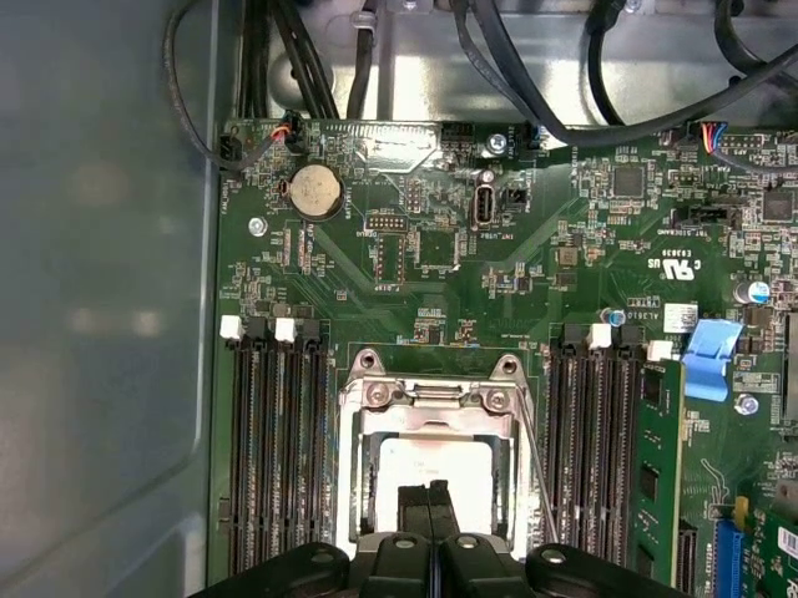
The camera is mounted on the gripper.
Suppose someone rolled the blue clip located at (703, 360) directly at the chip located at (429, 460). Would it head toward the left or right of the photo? left
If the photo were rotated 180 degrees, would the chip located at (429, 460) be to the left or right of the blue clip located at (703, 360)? right
